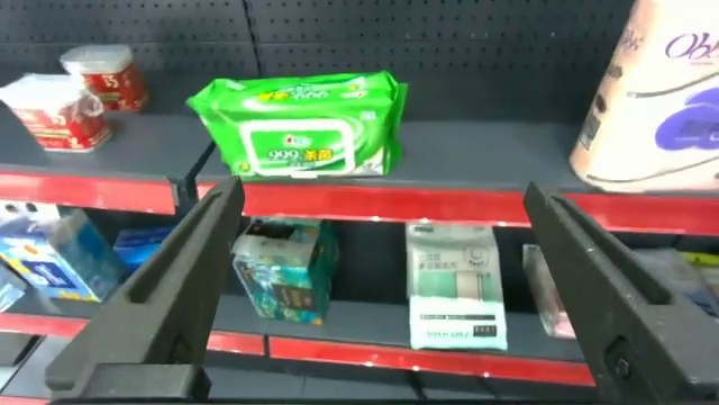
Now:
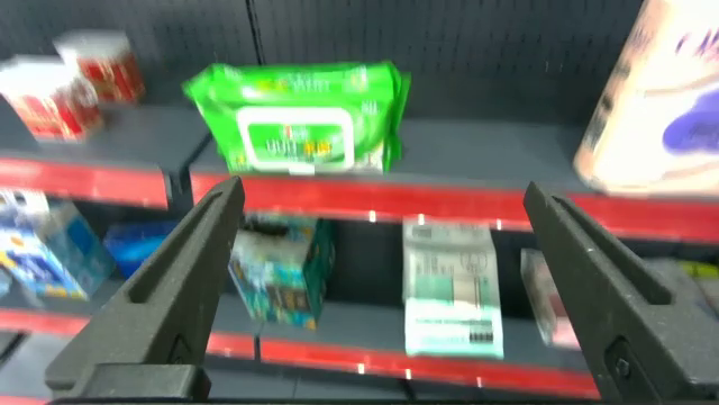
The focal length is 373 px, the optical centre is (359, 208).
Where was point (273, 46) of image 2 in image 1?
[272, 50]
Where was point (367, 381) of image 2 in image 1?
[375, 376]
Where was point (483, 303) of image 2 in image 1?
[486, 298]
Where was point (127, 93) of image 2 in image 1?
[132, 104]
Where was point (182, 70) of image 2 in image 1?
[184, 78]
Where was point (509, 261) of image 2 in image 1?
[511, 254]
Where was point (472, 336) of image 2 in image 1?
[476, 331]
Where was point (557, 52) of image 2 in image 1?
[554, 48]
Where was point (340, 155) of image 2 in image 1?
[341, 160]
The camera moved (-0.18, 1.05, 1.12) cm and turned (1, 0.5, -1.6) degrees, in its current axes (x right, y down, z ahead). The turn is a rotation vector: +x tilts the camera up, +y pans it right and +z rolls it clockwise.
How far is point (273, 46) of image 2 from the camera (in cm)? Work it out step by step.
Same point in image 1: (272, 50)
Lens distortion: small
Corrected for the turn = (272, 50) rotated by (-1, -0.5, 1.6) degrees = (274, 55)
Disparity in y = 55 - 46 = 9 px, too small to triangulate
Depth ~ 59.9 cm
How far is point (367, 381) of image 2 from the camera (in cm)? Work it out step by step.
Same point in image 1: (375, 376)
Lens distortion: small
Corrected for the turn = (375, 376) rotated by (-1, -0.5, 1.6) degrees = (367, 384)
Disparity in y = 384 - 381 = 3 px, too small to triangulate
Depth ~ 95.8 cm
